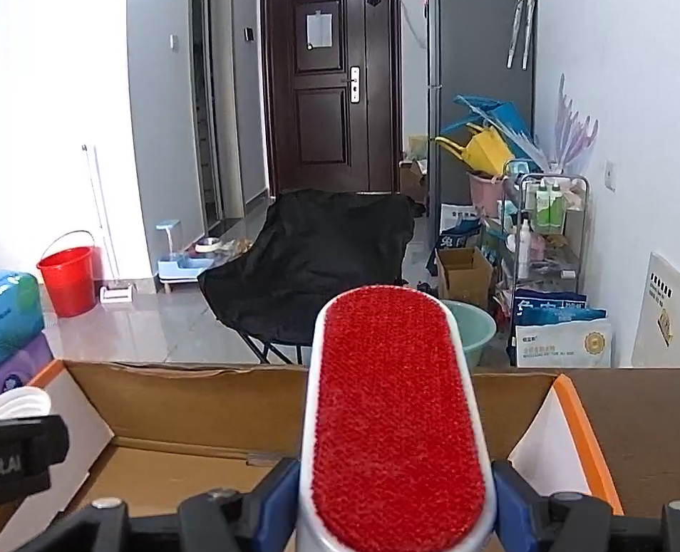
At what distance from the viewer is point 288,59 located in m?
4.271

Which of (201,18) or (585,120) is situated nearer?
(585,120)

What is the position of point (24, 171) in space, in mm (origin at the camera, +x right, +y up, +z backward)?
(-1753, 628, -2536)

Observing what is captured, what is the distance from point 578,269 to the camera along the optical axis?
70.32 inches

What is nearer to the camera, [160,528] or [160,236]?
[160,528]

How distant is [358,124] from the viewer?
4391mm

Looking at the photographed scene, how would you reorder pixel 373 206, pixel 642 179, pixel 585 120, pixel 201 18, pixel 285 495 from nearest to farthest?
pixel 285 495
pixel 642 179
pixel 373 206
pixel 585 120
pixel 201 18

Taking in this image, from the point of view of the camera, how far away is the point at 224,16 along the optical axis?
3585 millimetres

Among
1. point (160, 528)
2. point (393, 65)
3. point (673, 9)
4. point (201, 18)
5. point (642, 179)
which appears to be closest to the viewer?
point (160, 528)

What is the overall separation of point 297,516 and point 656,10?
4.816 feet

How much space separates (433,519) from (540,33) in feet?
9.094

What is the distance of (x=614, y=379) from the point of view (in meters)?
0.388

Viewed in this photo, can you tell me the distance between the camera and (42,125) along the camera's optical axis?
2439 millimetres

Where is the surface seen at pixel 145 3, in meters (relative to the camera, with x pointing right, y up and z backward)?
(-1.045, 1.451, -2.400)

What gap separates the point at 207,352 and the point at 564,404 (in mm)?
1988

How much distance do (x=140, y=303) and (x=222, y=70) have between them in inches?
77.42

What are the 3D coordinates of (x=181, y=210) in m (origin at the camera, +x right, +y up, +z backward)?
(-0.955, 0.408, -3.091)

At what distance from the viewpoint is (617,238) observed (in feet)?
4.754

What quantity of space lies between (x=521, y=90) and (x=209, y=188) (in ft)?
6.927

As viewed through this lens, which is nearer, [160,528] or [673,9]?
[160,528]

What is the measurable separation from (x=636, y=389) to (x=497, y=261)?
174.5 cm

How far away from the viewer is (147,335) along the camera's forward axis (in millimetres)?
2294

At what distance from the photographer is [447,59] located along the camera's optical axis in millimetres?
2588
